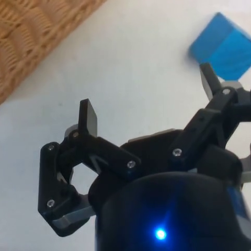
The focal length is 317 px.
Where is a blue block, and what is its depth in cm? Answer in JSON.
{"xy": [228, 47], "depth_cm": 33.1}
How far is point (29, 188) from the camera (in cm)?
52.2
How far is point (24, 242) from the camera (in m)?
0.614
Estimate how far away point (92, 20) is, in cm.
35.7
